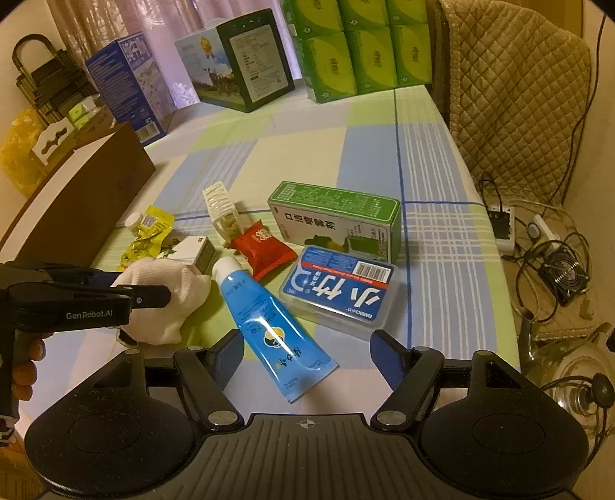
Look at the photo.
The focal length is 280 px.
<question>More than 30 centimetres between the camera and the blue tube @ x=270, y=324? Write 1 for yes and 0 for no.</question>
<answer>0</answer>
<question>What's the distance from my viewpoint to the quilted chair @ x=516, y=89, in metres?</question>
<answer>The depth is 0.43 metres.</answer>
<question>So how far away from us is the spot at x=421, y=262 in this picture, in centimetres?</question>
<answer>Around 25 centimetres.</answer>
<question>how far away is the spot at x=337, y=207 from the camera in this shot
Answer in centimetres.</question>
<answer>23 centimetres from the camera.</answer>
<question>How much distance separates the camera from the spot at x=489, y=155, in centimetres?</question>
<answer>Looks like 57 centimetres.</answer>
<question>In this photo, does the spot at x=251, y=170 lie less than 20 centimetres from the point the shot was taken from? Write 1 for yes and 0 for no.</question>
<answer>0</answer>
